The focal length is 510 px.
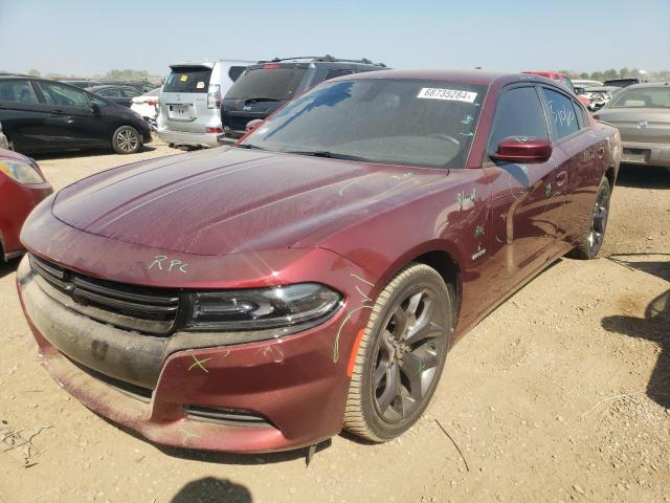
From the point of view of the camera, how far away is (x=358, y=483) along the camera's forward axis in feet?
6.64

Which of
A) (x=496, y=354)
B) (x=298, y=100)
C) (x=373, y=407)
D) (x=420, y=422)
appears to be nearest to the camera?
(x=373, y=407)

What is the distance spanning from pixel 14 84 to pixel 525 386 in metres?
10.0

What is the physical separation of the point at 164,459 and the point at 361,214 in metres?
1.30

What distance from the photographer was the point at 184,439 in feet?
5.68

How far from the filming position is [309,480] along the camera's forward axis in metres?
2.03

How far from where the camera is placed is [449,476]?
2080 mm

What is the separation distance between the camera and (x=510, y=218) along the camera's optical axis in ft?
9.05

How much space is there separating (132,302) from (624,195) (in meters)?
7.40

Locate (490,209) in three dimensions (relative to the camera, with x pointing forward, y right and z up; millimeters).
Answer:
(2559, 785, 214)

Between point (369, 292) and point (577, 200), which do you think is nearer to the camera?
point (369, 292)

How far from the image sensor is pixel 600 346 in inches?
123

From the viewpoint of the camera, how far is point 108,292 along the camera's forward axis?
5.83 ft

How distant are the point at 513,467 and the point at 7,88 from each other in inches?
404

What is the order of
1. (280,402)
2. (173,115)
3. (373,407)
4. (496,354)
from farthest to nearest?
(173,115)
(496,354)
(373,407)
(280,402)

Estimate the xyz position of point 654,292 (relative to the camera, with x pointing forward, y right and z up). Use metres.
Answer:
(3.84, 2.42, -0.31)

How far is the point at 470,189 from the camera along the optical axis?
2.45m

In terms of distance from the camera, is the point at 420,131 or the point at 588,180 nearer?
the point at 420,131

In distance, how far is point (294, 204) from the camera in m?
2.05

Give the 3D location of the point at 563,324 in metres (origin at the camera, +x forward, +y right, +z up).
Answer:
(3.39, 1.53, -0.49)

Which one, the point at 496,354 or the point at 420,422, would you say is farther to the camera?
the point at 496,354

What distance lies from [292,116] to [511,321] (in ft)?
6.57

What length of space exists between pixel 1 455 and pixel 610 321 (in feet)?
11.6
